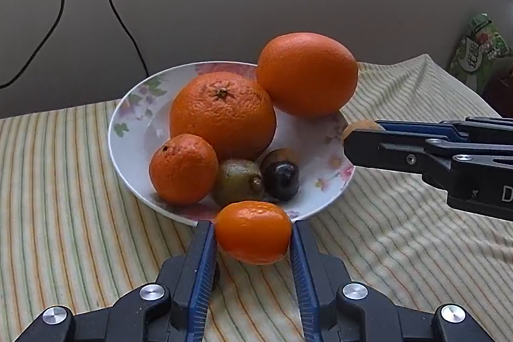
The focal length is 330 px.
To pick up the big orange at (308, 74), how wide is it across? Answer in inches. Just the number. 3.0
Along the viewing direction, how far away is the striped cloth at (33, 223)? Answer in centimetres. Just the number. 18.0
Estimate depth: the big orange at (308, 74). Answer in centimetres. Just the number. 22.1
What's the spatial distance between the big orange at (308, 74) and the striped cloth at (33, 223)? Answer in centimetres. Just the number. 21.6
